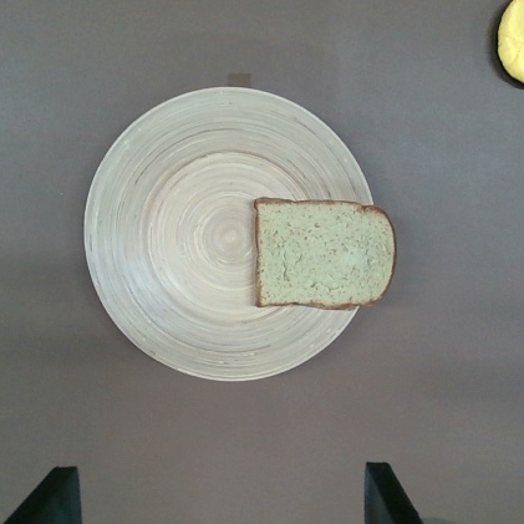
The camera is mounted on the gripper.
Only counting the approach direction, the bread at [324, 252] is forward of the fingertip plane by 0.336 m.
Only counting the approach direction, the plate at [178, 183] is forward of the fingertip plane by 0.362 m.
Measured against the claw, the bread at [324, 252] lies right.
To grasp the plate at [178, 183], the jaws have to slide left.
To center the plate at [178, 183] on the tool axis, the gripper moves 0.072 m to the left and 0.146 m up.
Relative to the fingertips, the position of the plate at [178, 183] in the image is higher.
